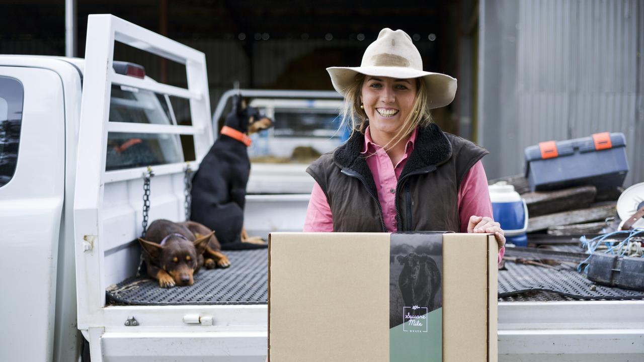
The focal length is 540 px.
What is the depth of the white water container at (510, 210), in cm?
318.8
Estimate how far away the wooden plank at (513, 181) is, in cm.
401.2
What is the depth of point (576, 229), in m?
3.50
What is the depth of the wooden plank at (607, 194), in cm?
375.8
